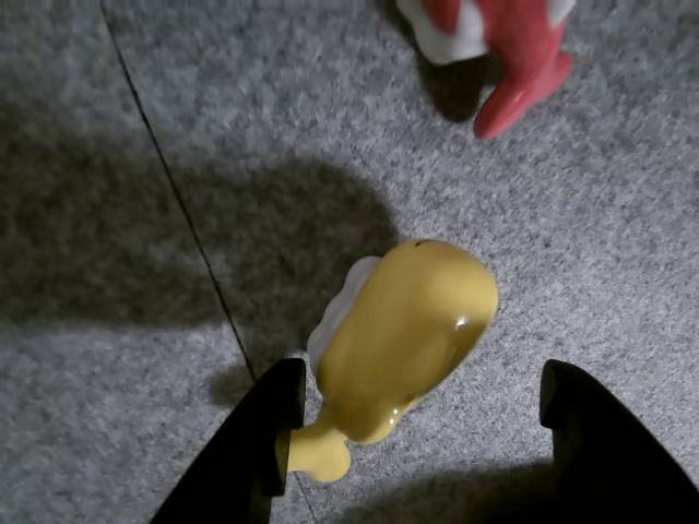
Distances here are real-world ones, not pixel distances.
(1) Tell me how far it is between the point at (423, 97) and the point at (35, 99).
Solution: 15.9 cm
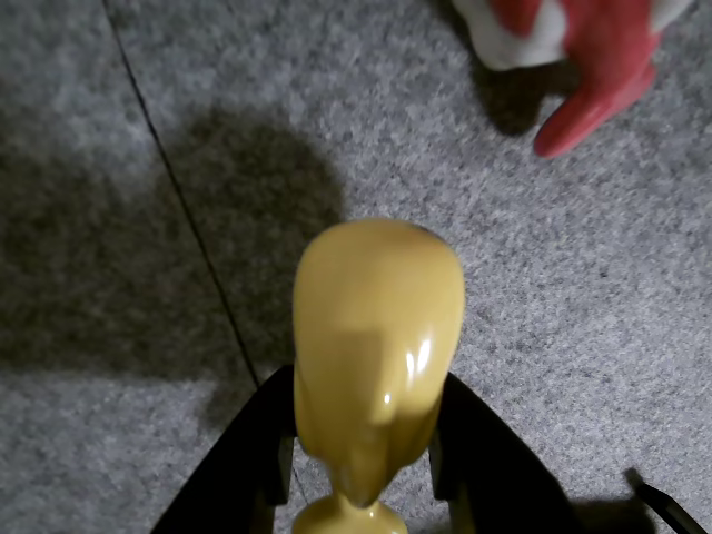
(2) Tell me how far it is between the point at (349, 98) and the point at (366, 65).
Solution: 1.3 cm
